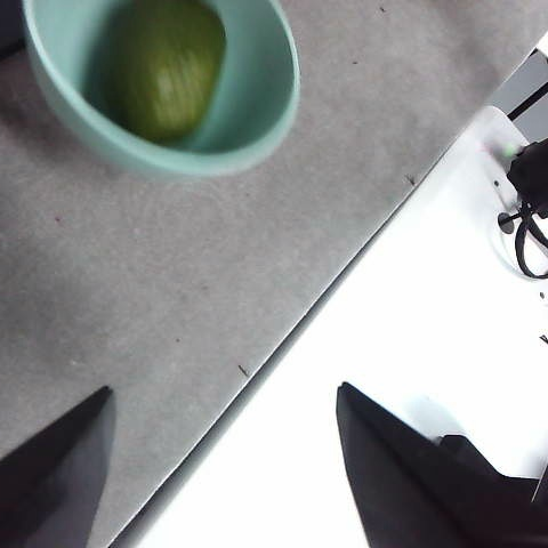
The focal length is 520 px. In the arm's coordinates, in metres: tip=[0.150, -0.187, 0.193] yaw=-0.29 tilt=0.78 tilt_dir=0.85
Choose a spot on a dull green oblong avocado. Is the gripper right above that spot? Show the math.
Dull green oblong avocado: at (171, 40)
Going straight down, the gripper lands at: (107, 432)
Offset right in the picture ≈ 0.002 m
Offset up in the picture ≈ 0.173 m
Picture right, in the arm's axes = (cos(yaw), sin(yaw)) = (cos(-0.29), sin(-0.29)) = (0.958, -0.286)
Picture up, in the arm's axes = (-sin(yaw), cos(yaw)) = (0.286, 0.958)
Move = offset right × picture right + offset up × picture up = 0.002 × (0.958, -0.286) + 0.173 × (0.286, 0.958) = (0.051, 0.165) m
New position = tip + move = (0.150, -0.187) + (0.051, 0.165) = (0.201, -0.022) m
Distance to move = √(0.051² + 0.165²) = 0.173 m
Lined up (within 0.02 m)? 0.173 ≥ 0.02, so no
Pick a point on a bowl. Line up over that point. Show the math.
Bowl: at (248, 120)
Going straight down, the gripper lands at: (107, 432)
Offset right in the picture ≈ 0.050 m
Offset up in the picture ≈ 0.155 m
Picture right, in the arm's axes = (cos(yaw), sin(yaw)) = (cos(-0.29), sin(-0.29)) = (0.958, -0.286)
Picture up, in the arm's axes = (-sin(yaw), cos(yaw)) = (0.286, 0.958)
Move = offset right × picture right + offset up × picture up = 0.050 × (0.958, -0.286) + 0.155 × (0.286, 0.958) = (0.092, 0.134) m
New position = tip + move = (0.150, -0.187) + (0.092, 0.134) = (0.242, -0.053) m
Distance to move = √(0.092² + 0.134²) = 0.163 m
Lined up before the move (within 0.02 m)? 0.163 ≥ 0.02, so no
